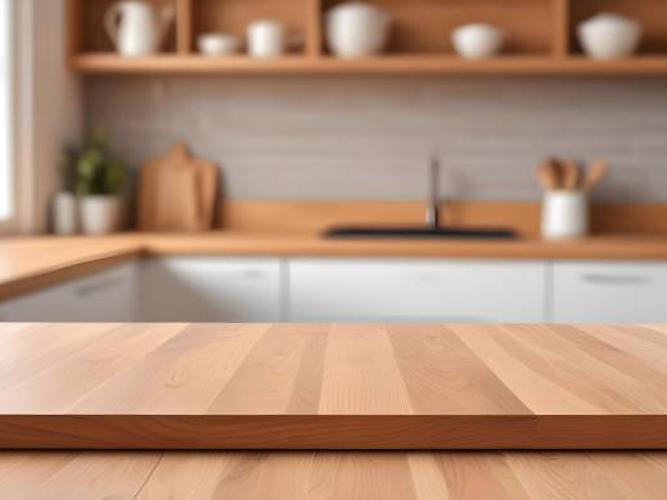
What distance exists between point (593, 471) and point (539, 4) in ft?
11.4

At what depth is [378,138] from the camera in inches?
164

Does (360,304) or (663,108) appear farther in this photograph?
(663,108)

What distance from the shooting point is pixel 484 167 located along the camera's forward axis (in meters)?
4.17

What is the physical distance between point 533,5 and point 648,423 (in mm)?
3417

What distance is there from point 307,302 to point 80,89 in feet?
4.76

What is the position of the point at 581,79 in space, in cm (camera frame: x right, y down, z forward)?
(99, -68, 412)

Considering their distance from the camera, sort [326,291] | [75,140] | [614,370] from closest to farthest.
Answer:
[614,370]
[326,291]
[75,140]

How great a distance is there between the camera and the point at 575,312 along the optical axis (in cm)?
339

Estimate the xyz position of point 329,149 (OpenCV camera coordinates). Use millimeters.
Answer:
(-18, -410, 4176)

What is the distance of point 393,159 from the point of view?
4174 millimetres

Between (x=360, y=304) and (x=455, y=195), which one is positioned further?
(x=455, y=195)

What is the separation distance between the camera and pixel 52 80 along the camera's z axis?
385 centimetres

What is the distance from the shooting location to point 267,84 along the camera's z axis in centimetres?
416

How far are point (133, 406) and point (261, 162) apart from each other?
334 cm

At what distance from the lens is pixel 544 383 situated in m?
1.03

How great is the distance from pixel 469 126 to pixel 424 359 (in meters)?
3.08

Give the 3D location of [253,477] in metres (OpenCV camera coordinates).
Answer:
(-0.06, 0.18, 0.81)

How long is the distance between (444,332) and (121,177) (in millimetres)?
2799

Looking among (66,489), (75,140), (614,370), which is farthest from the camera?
(75,140)

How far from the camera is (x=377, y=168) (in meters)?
4.18

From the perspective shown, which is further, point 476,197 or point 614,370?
point 476,197

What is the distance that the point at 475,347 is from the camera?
49.5 inches
